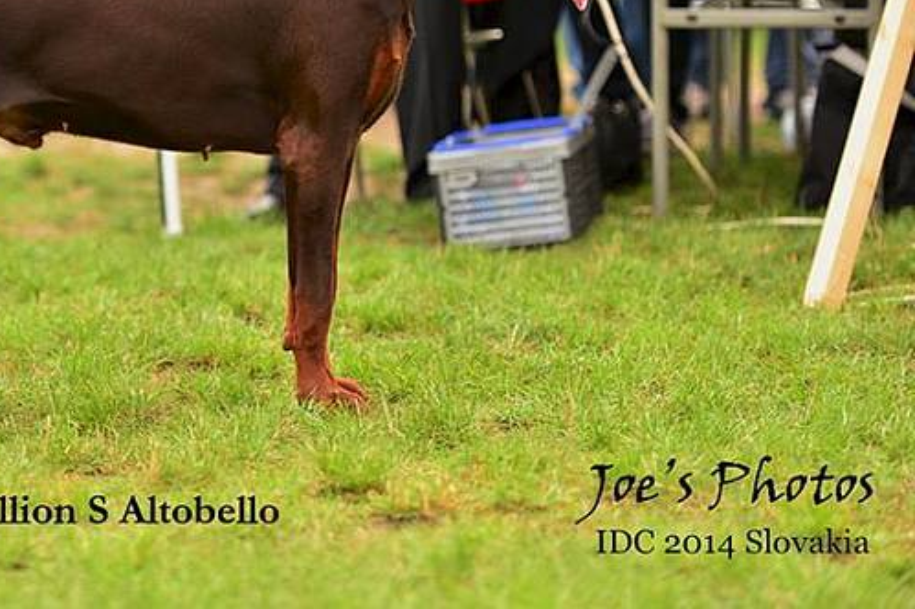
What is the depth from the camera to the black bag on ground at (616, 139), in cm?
1426.6
